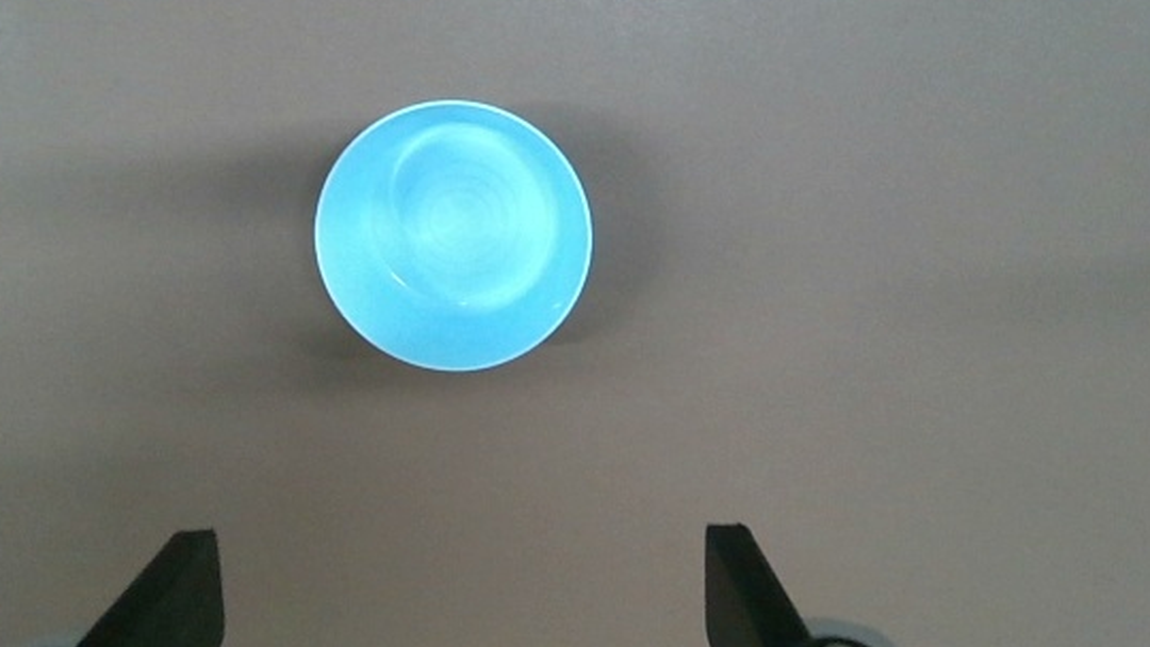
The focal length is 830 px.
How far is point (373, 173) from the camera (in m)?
0.387
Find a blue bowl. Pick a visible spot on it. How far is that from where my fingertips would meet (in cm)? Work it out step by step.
Where the fingertips would meet: pixel (464, 543), depth: about 16.4 cm
Blue bowl: pixel (454, 235), depth: about 40.2 cm
Forward = object depth - fingertip depth = 40.2 - 16.4 = 23.8 cm
Right of the fingertips: about -2.0 cm
Down from the fingertips: about -6.4 cm
Total distance = sqrt(forward^2 + right^2 + down^2) = sqrt(23.8^2 + (-2.0)^2 + (-6.4)^2) = 24.7 cm
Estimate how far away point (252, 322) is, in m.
0.413
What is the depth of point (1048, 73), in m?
0.380
